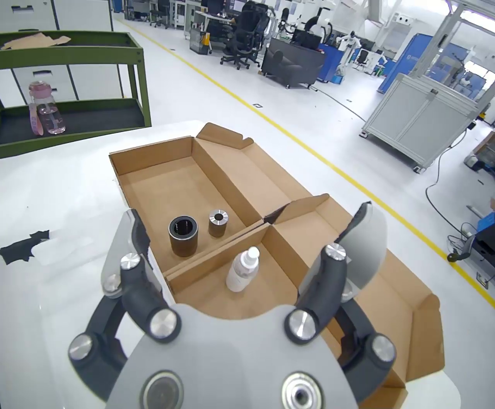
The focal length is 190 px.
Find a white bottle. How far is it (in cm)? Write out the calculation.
Position in the image: (241, 270)
Opposite edges: (232, 263), (256, 275)
Apparent size = √((256 − 232)² + (275 − 263)²) = 27 px
Real size ≈ 4.0 cm
Depth = focal length × real size ÷ apparent size = 190 × 4.0 ÷ 27 = 28.1 cm
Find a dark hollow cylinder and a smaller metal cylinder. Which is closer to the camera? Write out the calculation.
Dark hollow cylinder: at (183, 236), depth ≈ 31.7 cm
Smaller metal cylinder: at (217, 224), depth ≈ 36.8 cm
Compare the depths: 31.7 < 36.8
Closer to the camera: dark hollow cylinder
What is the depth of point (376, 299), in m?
0.34
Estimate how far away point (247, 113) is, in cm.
231.2
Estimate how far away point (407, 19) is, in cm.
397.3
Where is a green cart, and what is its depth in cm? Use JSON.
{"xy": [103, 113], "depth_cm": 95.2}
